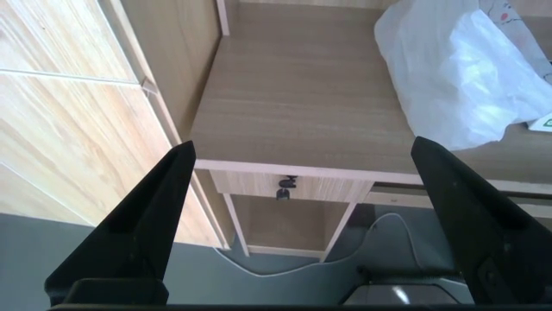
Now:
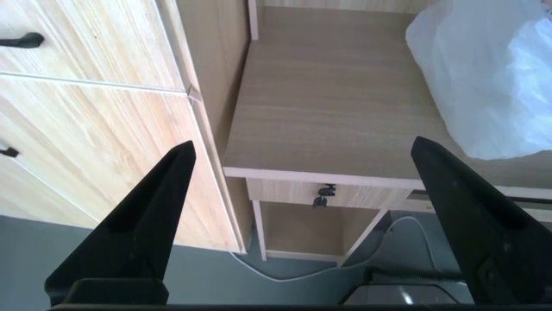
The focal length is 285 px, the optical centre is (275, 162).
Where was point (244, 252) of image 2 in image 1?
[227, 248]
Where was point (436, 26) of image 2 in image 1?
[400, 21]
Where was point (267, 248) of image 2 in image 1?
[248, 243]
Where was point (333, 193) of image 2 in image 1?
[294, 185]
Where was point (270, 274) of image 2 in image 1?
[253, 269]
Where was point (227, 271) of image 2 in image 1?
[210, 266]
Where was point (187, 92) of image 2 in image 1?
[141, 84]
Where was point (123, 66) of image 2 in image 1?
[75, 57]
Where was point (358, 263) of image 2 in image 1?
[340, 258]
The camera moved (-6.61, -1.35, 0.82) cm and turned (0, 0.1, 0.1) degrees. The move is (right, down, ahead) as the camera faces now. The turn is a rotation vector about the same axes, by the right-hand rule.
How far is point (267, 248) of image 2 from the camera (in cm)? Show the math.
Match in image 1: (248, 243)
Lens distortion: small
Without the rotation = (248, 243) rotated by (0, -0.1, -0.1) degrees = (248, 243)
Disparity in x = 248 - 267 = -19 px
Pixels from centre = 248 - 275 = -27 px
Depth = (focal length × move right - pixels from centre × move ahead) / disparity = (285 × (-6.61) - (-27) × 0.82) / (-19) = (-1883.85 - (-22.14)) / (-19) = -1861.71 / (-19) = 98.0 cm
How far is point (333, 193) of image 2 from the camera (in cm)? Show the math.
Match in image 1: (294, 185)
Lens distortion: small
Without the rotation = (294, 185) rotated by (0, -0.1, -0.1) degrees = (294, 185)
Disparity in x = 294 - 333 = -39 px
Pixels from centre = 294 - 275 = 19 px
Depth = (focal length × move right - pixels from centre × move ahead) / disparity = (285 × (-6.61) - 19 × 0.82) / (-39) = (-1883.85 - 15.58) / (-39) = -1899.43 / (-39) = 48.7 cm
